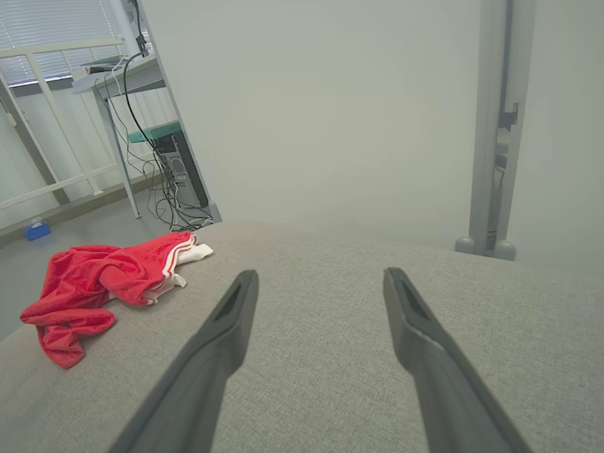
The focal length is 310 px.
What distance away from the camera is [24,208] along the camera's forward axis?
95.27 inches

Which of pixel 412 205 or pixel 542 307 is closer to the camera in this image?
pixel 542 307

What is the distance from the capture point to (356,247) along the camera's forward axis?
0.463 meters

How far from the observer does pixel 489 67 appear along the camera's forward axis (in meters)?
0.509

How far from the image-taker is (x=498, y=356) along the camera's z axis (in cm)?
23.2

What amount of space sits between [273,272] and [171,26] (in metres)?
0.919

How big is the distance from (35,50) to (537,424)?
3.200 meters

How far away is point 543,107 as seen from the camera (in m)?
0.485

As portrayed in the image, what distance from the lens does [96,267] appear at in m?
0.422

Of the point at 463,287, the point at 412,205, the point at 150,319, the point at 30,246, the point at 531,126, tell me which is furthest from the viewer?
the point at 30,246

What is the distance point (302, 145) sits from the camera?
0.841 m

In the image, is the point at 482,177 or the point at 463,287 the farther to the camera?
the point at 482,177

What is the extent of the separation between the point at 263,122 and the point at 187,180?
1245 millimetres

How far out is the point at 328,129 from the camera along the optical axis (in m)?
0.765

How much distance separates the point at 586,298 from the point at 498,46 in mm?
414

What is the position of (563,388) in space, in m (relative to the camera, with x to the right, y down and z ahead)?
(0.183, 0.113, 0.197)

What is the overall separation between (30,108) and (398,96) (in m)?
2.802

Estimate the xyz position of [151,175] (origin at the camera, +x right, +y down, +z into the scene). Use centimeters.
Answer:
(-134.5, -44.4, 287.5)

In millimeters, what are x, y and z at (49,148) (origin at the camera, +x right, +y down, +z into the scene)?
(-1914, -585, 2439)

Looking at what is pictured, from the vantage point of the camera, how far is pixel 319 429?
210 mm

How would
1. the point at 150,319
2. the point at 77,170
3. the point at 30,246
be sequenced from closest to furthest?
the point at 150,319, the point at 30,246, the point at 77,170

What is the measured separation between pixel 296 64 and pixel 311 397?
0.722 m

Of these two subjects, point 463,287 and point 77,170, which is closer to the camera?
point 463,287
